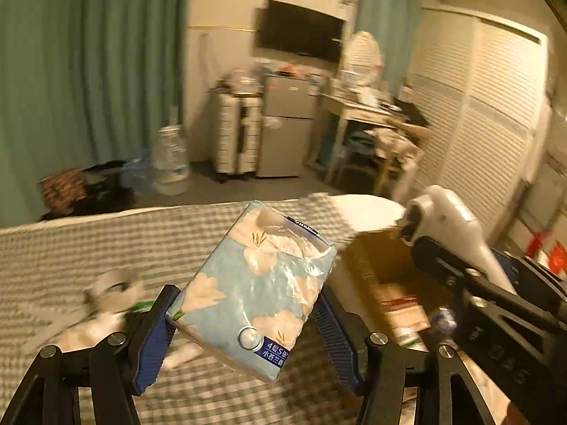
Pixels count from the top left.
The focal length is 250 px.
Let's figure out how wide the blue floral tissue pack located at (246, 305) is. 50 mm.
